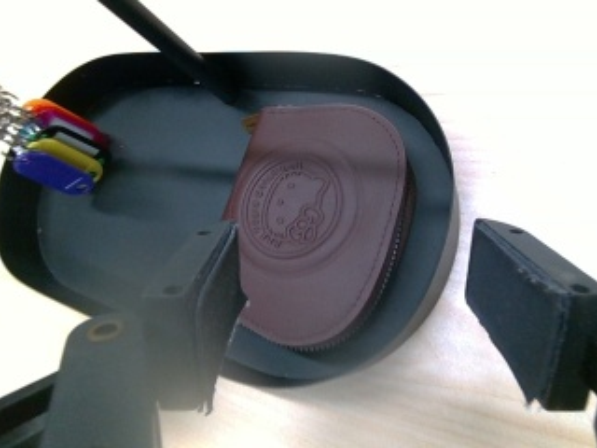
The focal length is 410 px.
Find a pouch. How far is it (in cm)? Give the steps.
Location: (325, 224)
Endpoints: (277, 342), (355, 104)
Apparent span = sqrt((355 - 277)^2 + (342 - 104)^2) = 250 px
Real span ≈ 10.8 cm
Distance = focal length * real span / apparent span = 410 * 10.8 / 250 = 17.7 cm
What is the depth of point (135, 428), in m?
0.047
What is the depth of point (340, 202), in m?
0.171
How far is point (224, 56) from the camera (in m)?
0.216
